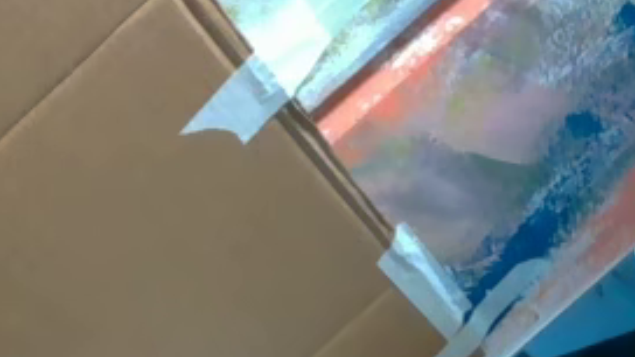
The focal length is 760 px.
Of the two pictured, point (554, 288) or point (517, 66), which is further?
point (554, 288)

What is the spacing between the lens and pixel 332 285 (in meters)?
0.68

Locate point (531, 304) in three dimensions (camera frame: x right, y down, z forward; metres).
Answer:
(0.242, 0.144, 0.866)

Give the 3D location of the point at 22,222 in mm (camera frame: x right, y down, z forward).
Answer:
(-198, 30, 499)

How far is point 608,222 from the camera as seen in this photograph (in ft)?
2.81

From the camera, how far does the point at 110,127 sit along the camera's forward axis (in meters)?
0.50

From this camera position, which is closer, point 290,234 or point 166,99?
point 166,99

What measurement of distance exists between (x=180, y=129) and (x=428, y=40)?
0.21m

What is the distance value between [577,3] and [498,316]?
35.1 cm

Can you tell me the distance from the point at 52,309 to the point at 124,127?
15.1cm

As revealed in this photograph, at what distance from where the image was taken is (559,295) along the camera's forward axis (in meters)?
0.88

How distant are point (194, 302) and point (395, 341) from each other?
0.825 feet

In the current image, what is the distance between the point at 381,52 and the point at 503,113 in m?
0.15

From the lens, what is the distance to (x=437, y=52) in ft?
2.02

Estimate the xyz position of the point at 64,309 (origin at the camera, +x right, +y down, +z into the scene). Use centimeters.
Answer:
(-18.8, 9.7, 54.9)

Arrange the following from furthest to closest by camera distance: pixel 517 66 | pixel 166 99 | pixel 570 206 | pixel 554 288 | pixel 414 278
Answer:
pixel 554 288, pixel 570 206, pixel 414 278, pixel 517 66, pixel 166 99

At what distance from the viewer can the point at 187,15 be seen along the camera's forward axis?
0.49 m

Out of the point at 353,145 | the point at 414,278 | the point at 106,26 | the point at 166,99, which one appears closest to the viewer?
the point at 106,26

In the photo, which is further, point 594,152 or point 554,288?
point 554,288

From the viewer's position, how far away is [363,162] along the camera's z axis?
0.63m

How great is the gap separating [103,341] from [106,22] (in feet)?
0.84

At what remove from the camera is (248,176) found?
22.61 inches

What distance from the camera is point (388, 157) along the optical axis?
0.64m
